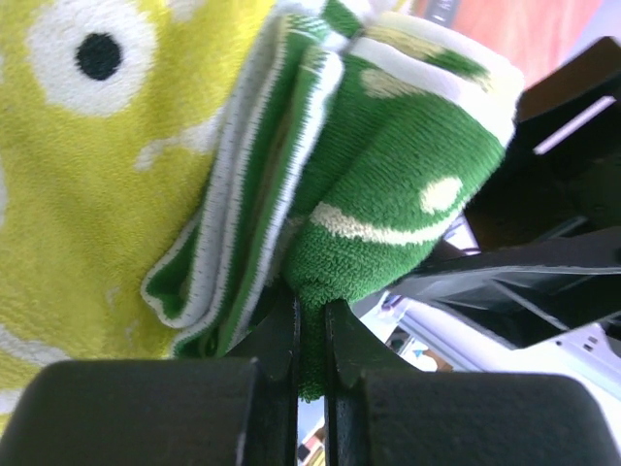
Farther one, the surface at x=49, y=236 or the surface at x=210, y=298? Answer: the surface at x=210, y=298
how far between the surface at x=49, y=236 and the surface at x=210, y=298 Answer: about 44mm
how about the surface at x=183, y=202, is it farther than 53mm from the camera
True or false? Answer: true
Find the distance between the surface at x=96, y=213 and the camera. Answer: about 87mm
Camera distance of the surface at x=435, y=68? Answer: about 102mm
